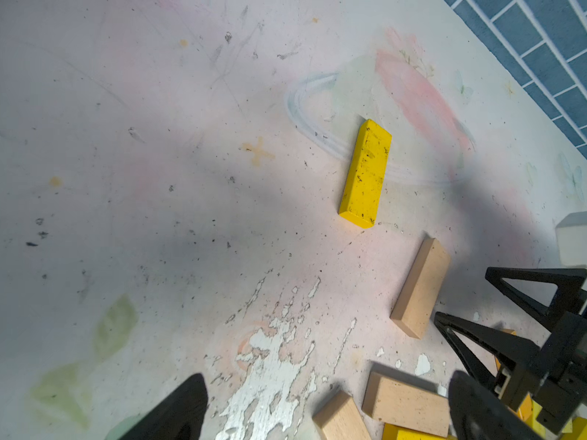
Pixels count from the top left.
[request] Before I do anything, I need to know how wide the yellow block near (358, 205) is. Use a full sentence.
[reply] From the image, the width of the yellow block near (358, 205) is estimated at 3.3cm.
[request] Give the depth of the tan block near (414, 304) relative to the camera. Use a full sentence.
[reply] The tan block near (414, 304) lies at roughly 22.5cm from the camera.
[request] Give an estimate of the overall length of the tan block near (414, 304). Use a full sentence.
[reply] The estimated length of the tan block near (414, 304) is 9.1cm.
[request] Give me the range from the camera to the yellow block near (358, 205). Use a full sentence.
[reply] The camera is separated from the yellow block near (358, 205) by 20.7cm.
